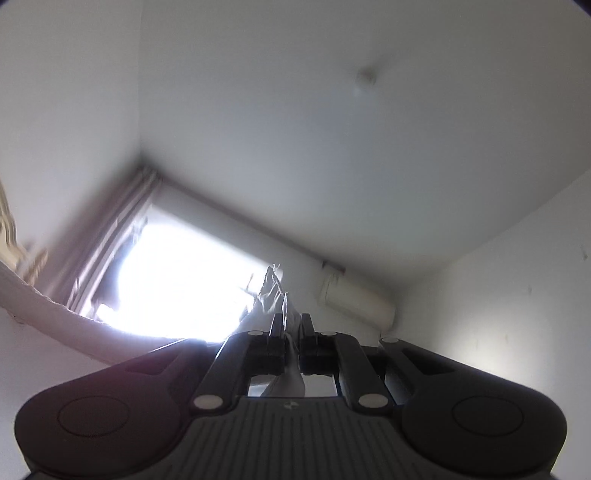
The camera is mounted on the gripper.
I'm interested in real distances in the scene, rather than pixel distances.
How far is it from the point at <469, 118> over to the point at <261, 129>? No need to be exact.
4 feet
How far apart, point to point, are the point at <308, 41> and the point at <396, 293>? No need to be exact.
8 feet
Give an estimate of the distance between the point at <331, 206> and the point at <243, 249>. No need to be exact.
3 feet
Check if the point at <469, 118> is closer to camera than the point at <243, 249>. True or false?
true
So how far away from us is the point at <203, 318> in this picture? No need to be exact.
9 feet
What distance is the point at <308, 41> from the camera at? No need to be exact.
4 feet
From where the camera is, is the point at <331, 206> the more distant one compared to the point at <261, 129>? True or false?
true
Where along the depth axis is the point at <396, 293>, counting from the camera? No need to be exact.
9 feet
